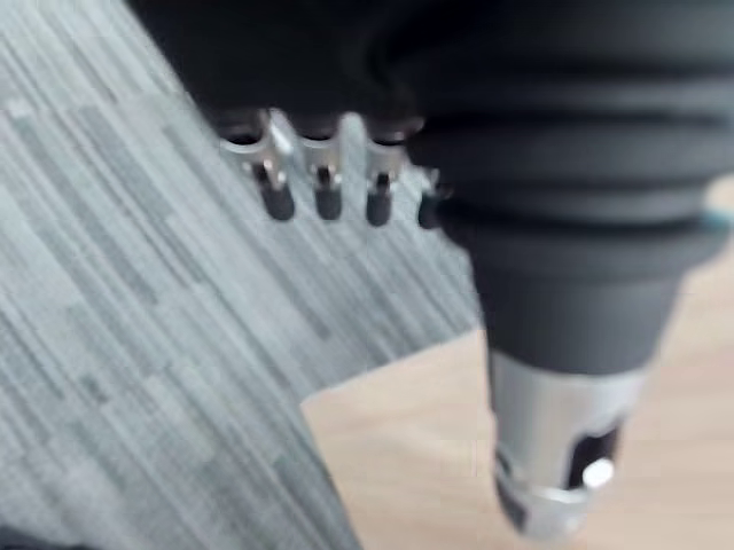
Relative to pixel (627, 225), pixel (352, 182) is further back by 82.0 cm.
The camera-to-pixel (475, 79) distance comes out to 4.3 cm.
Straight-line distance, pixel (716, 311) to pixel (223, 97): 17.5 cm.
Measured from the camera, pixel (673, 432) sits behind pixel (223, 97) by 7.8 cm.
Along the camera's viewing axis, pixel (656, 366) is 14.8 cm out.
